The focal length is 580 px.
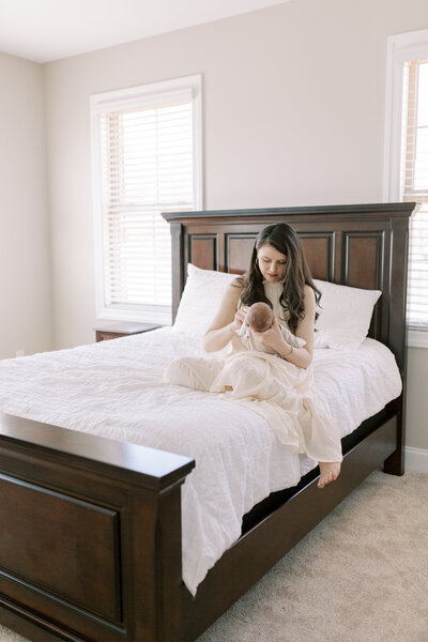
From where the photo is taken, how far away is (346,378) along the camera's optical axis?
96.8 inches

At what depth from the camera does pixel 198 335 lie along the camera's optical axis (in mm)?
3332

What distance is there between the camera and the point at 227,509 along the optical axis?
1567 mm

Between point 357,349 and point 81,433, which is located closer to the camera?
point 81,433

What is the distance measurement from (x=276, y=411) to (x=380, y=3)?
243 cm

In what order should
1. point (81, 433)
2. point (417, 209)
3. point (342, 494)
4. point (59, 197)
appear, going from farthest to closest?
point (59, 197) → point (417, 209) → point (342, 494) → point (81, 433)

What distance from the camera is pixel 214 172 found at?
3846 millimetres

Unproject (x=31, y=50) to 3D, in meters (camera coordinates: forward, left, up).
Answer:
(4.29, 1.36, 2.01)

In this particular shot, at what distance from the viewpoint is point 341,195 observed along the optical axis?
3346 millimetres

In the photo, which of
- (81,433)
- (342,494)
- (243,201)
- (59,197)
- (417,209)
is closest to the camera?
(81,433)

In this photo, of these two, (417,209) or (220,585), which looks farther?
(417,209)

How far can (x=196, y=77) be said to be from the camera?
382cm

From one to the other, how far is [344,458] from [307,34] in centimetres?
244

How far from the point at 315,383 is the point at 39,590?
4.06ft

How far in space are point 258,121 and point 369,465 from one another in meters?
2.17

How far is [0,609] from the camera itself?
1.69 meters

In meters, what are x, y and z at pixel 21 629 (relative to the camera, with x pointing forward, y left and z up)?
(1.64, 0.54, -0.88)

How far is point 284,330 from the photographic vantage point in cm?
218

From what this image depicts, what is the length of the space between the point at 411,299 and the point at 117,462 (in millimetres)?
2339

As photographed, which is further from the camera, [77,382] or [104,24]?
[104,24]

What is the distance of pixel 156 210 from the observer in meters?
4.21

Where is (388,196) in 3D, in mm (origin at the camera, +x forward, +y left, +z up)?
(3180, -964, 687)

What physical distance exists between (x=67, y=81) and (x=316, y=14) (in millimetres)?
2092
